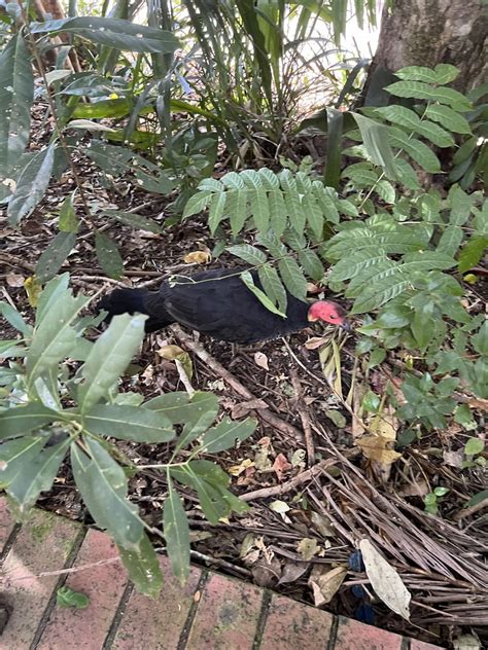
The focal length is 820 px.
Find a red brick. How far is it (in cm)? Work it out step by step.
Pixel: (225, 615)
Edge pixels: (201, 649), (246, 584)
Size in pixels = √((246 - 201)² + (649 - 584)²) = 79 px
True size ≈ 13.0 cm
Distance from the camera = focal length × true size / size in pixels = 820 × 13.0 / 79 = 134.9 cm
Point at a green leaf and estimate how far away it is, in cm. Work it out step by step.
Pixel: (112, 33)
Edge pixels: (31, 23), (179, 44)
Size in pixels = √((179 - 31)² + (44 - 23)²) = 149 px
True size ≈ 25.4 cm
Distance from the camera = focal length × true size / size in pixels = 820 × 25.4 / 149 = 139.8 cm
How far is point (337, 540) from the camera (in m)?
1.52
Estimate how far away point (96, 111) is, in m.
1.91
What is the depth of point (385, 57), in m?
1.90
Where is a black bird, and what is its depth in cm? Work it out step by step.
Pixel: (219, 308)
Edge pixels: (102, 299), (345, 318)
Size in pixels = √((345 - 102)² + (318 - 299)²) = 244 px
True size ≈ 53.3 cm
Distance from the camera = focal length × true size / size in pixels = 820 × 53.3 / 244 = 179.1 cm
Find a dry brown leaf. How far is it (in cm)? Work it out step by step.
Pixel: (385, 580)
Edge pixels: (361, 539), (409, 619)
Size in pixels = √((409 - 361)² + (619 - 539)²) = 93 px
True size ≈ 16.0 cm
Distance from the camera = focal length × true size / size in pixels = 820 × 16.0 / 93 = 141.1 cm
